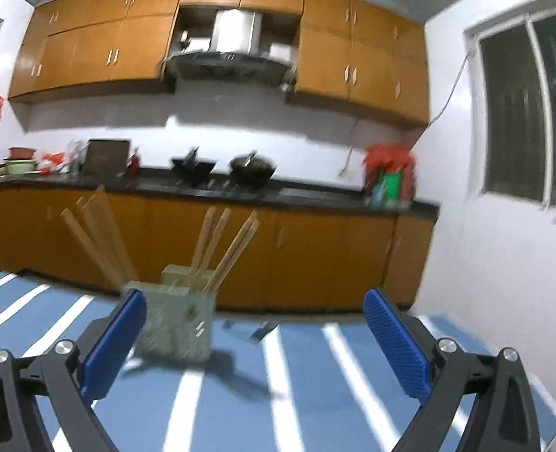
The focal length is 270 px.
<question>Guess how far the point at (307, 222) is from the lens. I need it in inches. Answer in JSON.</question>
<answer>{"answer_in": 62.0}</answer>
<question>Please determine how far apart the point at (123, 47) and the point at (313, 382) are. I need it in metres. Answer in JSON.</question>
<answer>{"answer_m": 2.119}</answer>
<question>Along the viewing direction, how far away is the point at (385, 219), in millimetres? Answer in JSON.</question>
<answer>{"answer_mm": 1649}</answer>
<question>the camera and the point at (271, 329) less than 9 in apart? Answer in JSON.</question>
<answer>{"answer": false}</answer>
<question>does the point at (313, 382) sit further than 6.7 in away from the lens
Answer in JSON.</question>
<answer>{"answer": true}</answer>
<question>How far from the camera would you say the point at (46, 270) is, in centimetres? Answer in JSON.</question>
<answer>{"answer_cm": 137.6}</answer>
